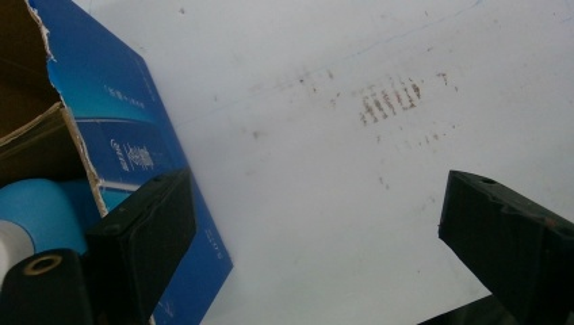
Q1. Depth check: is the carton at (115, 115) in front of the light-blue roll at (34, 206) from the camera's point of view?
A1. Nope.

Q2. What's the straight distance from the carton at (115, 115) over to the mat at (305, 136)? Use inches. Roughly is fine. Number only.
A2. 7

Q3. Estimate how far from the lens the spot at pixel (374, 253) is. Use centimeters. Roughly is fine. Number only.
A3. 32

